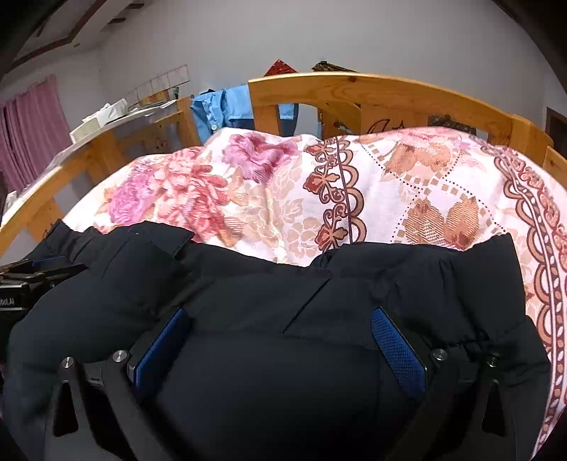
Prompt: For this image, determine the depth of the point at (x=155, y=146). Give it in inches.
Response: 26.4 in.

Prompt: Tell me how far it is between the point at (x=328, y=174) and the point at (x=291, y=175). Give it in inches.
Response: 1.6 in.

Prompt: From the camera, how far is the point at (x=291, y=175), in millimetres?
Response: 198 mm.

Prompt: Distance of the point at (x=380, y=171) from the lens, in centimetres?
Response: 14.4 cm.

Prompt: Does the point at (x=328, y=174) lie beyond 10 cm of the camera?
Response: Yes.

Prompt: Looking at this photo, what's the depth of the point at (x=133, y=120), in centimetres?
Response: 51.8 cm.

